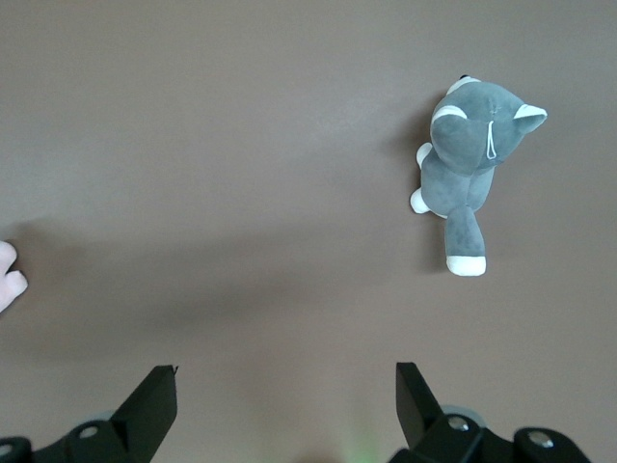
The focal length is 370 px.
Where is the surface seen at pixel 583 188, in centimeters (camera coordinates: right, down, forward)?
(44.3, -7.2, 60.0)

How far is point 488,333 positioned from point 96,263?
683 mm

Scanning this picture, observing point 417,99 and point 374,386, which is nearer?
point 417,99

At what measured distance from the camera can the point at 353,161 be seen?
1.955 ft

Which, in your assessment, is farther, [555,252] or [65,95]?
[555,252]

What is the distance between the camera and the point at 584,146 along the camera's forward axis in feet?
1.929

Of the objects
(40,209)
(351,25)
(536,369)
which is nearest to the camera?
(351,25)

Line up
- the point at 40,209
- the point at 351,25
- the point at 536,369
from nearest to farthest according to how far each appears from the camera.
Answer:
the point at 351,25 → the point at 40,209 → the point at 536,369

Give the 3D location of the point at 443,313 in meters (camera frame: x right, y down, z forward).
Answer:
(0.229, 0.138, 0.641)

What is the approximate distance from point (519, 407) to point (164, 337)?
2.131 feet

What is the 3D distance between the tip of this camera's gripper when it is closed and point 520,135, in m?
0.431

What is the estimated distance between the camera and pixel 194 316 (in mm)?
644

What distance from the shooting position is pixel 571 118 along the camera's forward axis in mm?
581

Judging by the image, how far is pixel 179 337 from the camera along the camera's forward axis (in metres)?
0.650

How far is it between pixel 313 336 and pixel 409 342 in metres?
0.167

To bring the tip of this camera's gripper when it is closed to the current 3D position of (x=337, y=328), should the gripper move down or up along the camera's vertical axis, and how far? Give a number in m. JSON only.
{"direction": "down", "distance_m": 0.105}

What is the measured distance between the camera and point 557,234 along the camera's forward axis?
2.015ft

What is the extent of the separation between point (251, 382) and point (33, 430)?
16.43 inches

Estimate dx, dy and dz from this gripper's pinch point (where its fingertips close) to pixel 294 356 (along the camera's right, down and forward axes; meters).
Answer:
(-0.018, 0.157, 0.492)

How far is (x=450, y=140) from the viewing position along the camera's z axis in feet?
1.494

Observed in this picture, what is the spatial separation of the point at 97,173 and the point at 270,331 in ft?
1.269

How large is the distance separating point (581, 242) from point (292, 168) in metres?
0.496

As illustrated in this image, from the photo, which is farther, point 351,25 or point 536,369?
point 536,369

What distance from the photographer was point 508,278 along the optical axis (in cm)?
62.9

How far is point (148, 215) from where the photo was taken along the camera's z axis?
0.613 m

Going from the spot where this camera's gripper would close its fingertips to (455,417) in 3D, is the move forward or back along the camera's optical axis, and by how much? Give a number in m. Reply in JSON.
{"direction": "back", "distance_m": 0.060}

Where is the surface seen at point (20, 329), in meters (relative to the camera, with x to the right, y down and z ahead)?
(-0.509, 0.169, 0.649)
